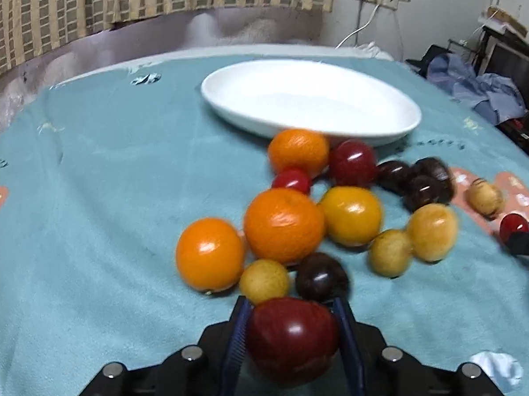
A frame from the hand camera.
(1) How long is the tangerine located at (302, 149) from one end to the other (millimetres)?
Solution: 45 mm.
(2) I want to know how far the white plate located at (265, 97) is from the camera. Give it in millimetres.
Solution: 306 mm.
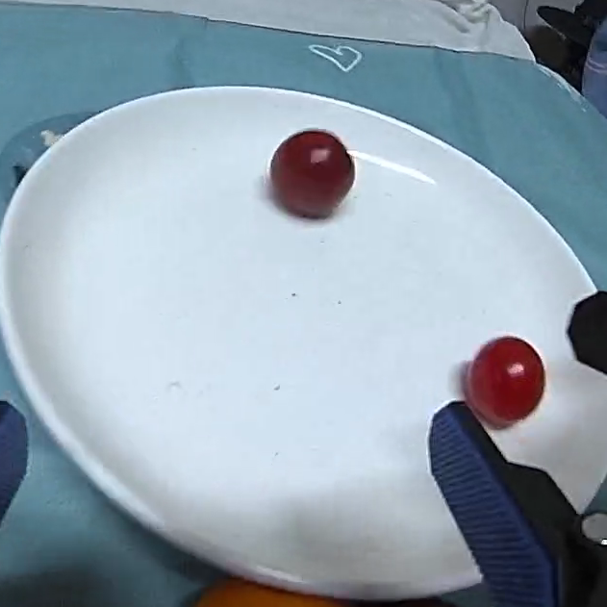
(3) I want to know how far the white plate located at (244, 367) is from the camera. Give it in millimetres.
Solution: 212 mm.
